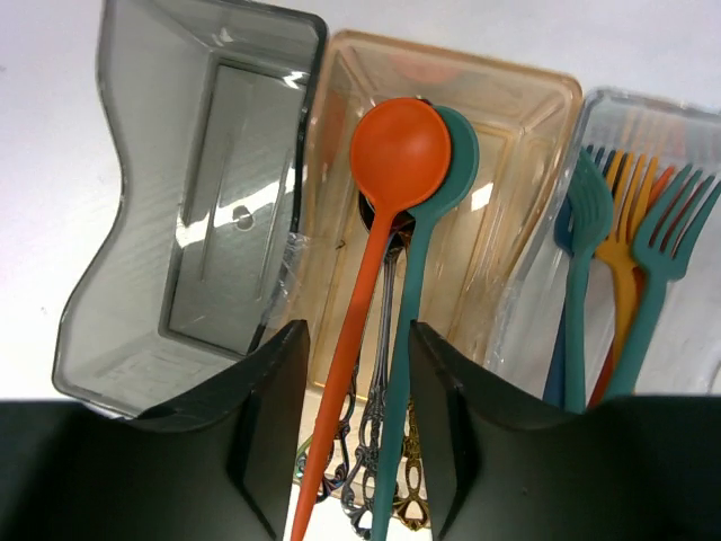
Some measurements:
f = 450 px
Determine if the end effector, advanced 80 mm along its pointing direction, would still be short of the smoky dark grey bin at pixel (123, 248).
Nope.
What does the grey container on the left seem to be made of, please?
It seems to be made of translucent plastic.
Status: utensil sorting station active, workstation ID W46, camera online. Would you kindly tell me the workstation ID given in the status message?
The workstation ID is W46.
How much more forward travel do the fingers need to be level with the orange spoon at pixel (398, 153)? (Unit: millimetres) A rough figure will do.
~68 mm.
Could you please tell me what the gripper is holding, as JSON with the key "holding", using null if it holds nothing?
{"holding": null}
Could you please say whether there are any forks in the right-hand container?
Yes, there are several forks.
